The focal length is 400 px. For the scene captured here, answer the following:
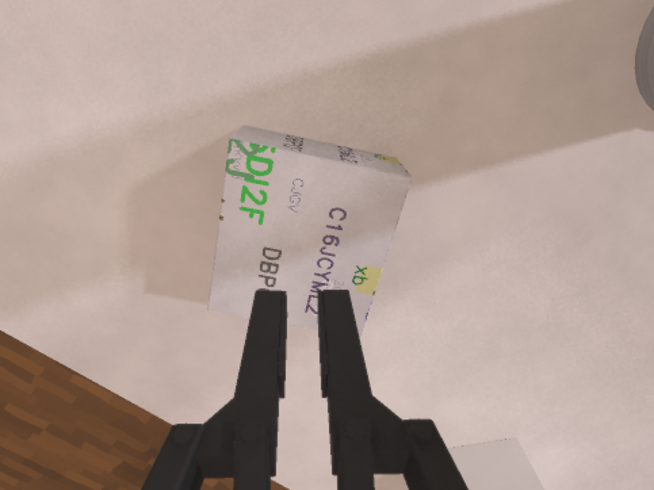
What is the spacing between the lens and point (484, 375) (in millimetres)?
320

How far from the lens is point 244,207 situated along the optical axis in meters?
0.21

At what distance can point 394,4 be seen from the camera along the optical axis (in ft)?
0.68

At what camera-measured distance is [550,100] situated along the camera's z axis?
0.762ft

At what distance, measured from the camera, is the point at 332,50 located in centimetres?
21.6

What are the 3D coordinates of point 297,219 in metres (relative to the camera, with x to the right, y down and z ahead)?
(-0.016, -0.014, 0.210)

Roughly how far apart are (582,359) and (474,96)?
0.727 ft

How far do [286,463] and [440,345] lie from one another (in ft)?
0.58

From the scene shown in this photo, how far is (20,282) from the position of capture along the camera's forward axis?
27.3cm

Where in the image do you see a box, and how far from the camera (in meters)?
(303,224), 0.212 meters

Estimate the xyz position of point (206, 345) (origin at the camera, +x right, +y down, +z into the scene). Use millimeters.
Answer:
(-92, 76, 301)

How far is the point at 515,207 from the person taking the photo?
0.26 meters

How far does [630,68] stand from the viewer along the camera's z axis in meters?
0.23
